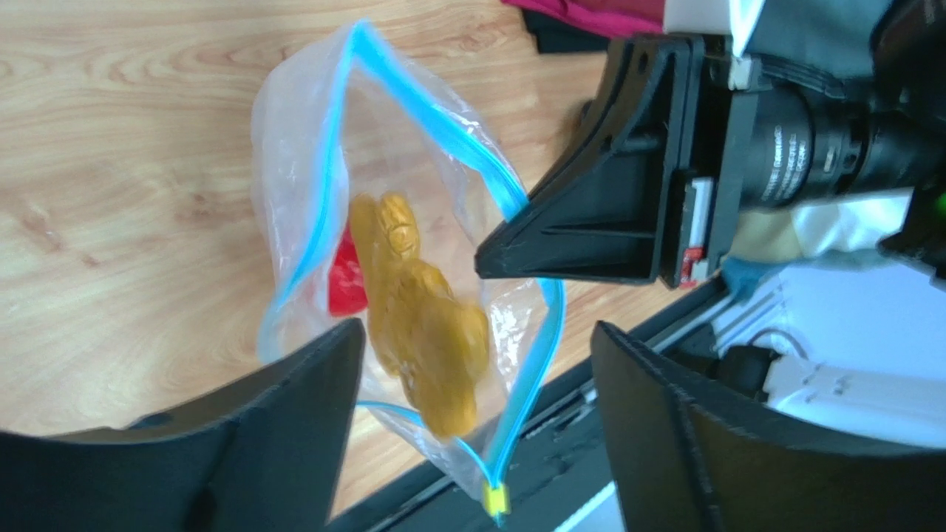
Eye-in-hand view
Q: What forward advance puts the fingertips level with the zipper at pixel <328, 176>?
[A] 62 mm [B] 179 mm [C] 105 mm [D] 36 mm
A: [A] 62 mm
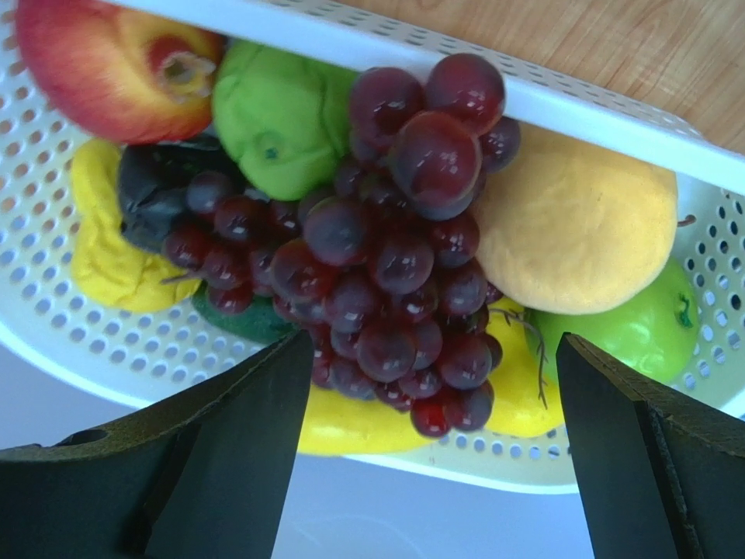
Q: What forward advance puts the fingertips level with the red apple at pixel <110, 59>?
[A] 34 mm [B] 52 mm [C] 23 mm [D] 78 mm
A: [D] 78 mm
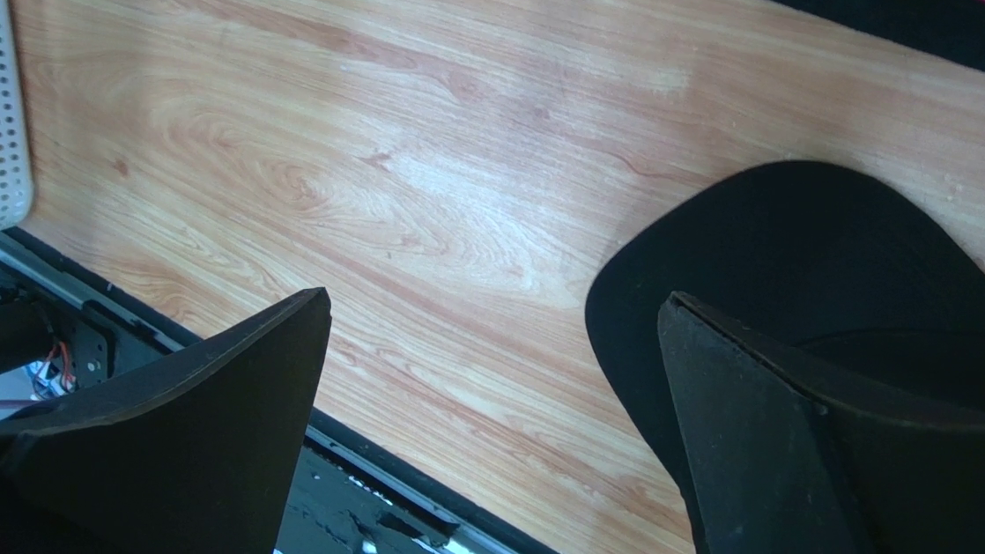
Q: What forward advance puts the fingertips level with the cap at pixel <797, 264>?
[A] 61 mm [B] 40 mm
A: [A] 61 mm
